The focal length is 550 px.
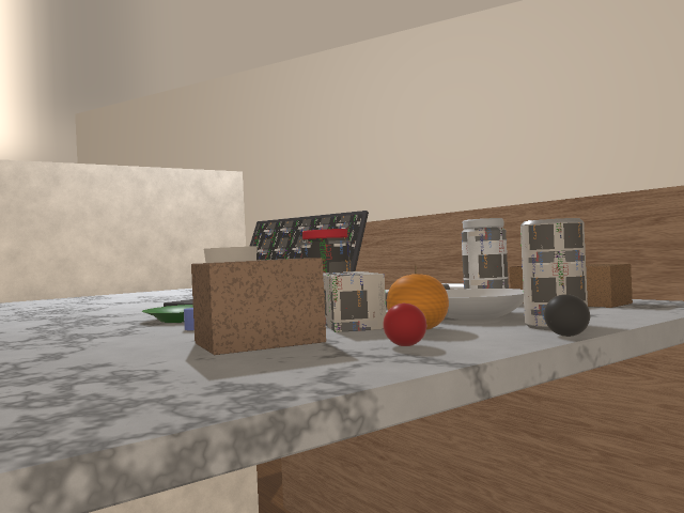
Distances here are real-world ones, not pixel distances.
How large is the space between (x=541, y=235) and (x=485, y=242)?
297 mm

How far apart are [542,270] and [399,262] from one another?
0.901m

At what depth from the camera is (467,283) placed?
0.943 meters

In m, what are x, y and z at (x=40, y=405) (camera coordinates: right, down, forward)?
(-0.209, 0.103, 0.371)

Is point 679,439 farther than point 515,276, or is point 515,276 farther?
point 679,439

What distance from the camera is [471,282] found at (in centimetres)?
93.4

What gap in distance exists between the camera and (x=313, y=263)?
23.39 inches

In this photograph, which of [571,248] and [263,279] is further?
[571,248]

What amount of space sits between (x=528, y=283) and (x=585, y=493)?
0.714m

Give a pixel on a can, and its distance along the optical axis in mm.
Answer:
(552, 264), 620 mm

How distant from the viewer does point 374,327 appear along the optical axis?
2.231 feet

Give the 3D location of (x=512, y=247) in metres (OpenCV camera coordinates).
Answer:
(0.372, -0.020, 1.242)

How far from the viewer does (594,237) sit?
1097 mm

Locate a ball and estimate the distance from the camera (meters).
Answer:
[566,315], 0.562 meters

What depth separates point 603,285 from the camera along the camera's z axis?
82.0 centimetres

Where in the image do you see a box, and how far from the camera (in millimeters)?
[354,300], 675 millimeters

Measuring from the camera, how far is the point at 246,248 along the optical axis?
0.669 m

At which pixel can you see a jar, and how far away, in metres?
(484, 253), 0.922 metres

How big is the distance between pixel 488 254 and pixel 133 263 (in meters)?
1.212

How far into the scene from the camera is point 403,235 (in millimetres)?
1507
